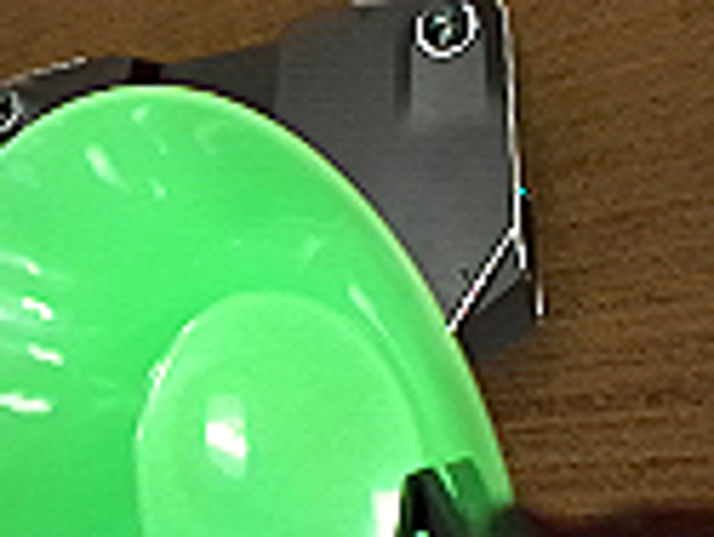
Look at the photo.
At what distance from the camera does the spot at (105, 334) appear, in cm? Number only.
18.9
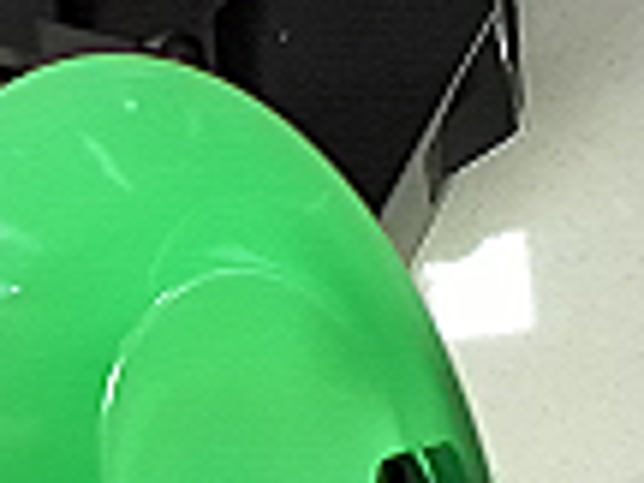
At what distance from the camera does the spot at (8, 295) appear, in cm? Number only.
18.8
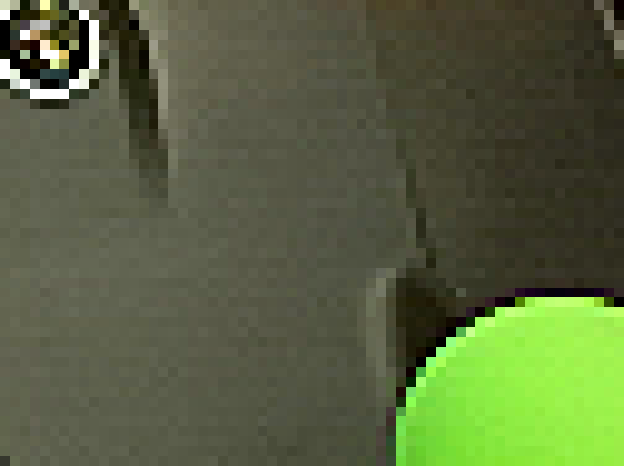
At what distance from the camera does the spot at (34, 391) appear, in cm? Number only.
39.4
